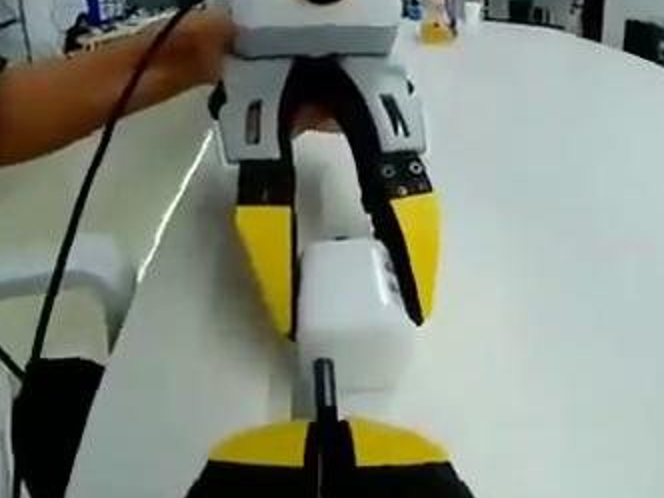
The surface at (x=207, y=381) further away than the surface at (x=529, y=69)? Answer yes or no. No.
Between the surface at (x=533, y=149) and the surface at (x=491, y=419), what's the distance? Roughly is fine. About 0.28 m.
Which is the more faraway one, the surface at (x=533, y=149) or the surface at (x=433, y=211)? The surface at (x=533, y=149).
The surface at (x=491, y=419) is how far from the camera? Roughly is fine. About 0.13 m.
